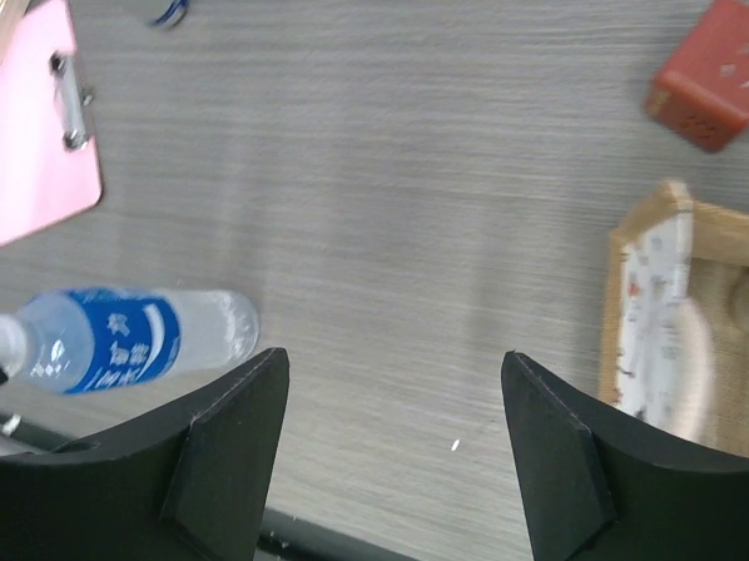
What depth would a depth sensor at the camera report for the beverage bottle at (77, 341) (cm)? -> 26.3 cm
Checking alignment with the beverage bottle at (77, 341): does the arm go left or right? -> left
